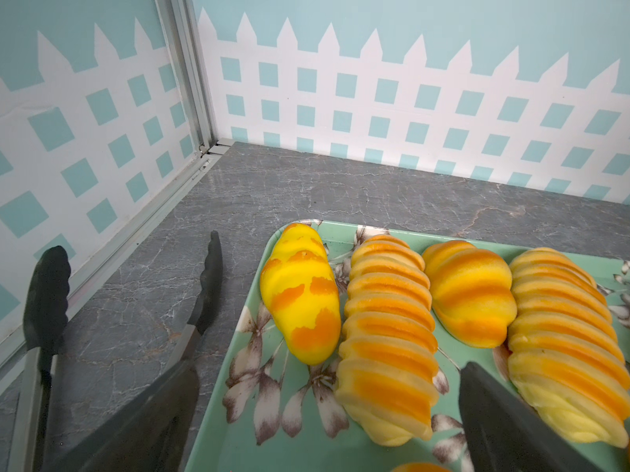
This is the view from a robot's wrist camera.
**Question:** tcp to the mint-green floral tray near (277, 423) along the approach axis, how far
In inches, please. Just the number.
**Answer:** 1.4

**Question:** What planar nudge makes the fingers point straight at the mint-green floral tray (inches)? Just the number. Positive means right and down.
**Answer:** (-1.1, +3.5)

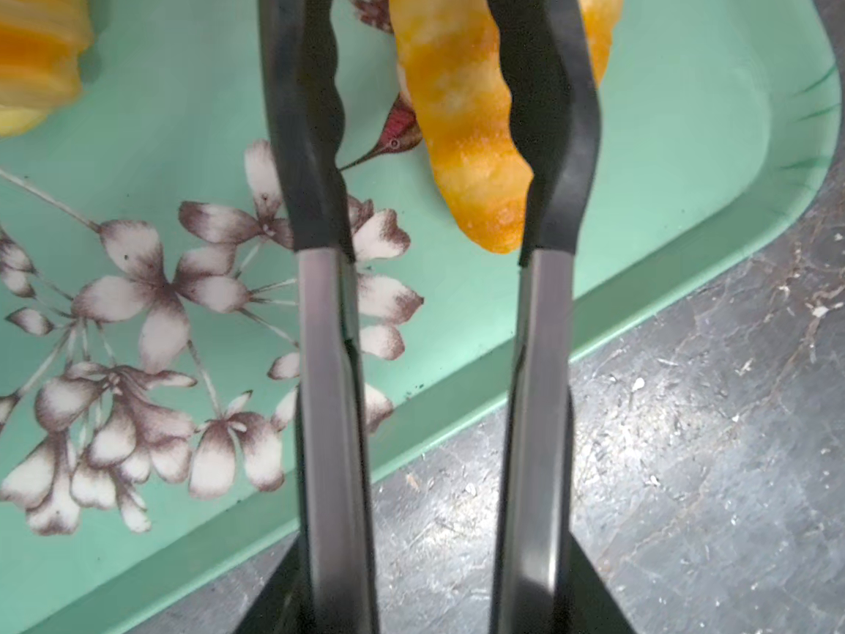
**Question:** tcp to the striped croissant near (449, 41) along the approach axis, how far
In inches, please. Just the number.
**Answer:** 3.2

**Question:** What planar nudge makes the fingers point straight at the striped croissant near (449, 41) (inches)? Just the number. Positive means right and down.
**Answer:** (+0.2, -3.3)

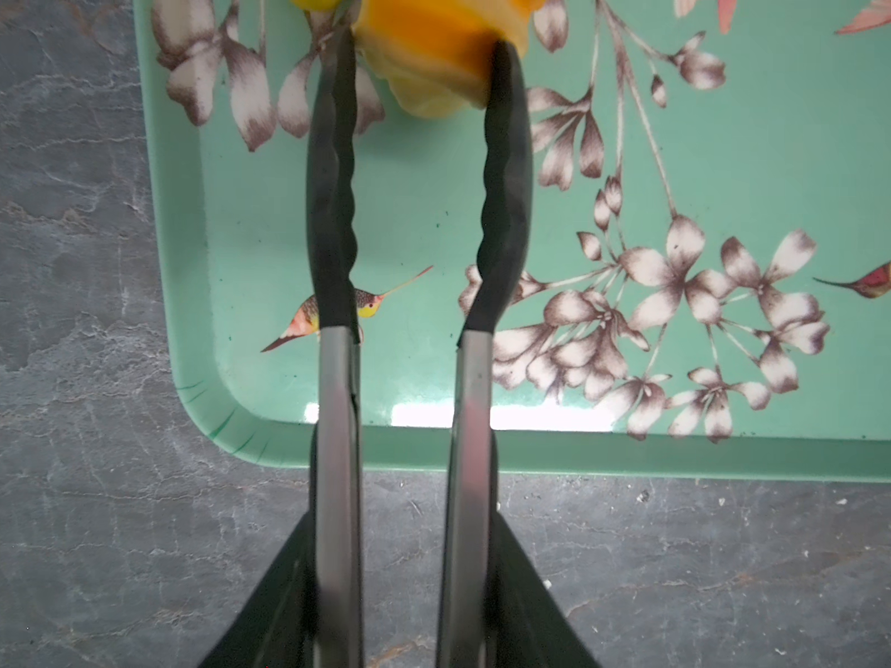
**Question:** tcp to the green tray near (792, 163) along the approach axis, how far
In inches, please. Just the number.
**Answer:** 4.3

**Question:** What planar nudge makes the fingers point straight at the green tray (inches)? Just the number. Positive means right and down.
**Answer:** (+6.7, -2.9)

